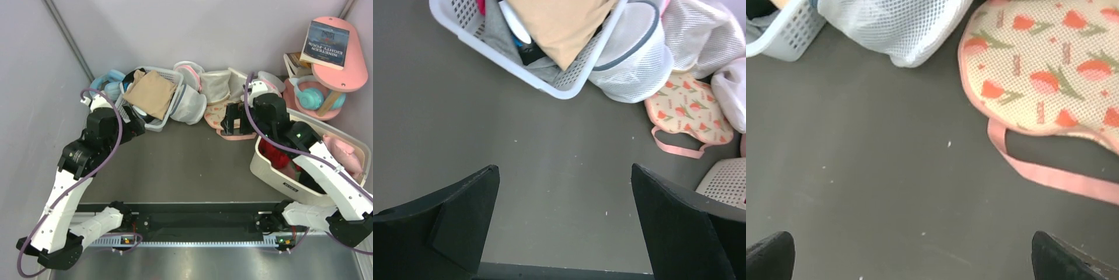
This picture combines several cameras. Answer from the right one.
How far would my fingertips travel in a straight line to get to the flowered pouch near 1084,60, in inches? 12.7
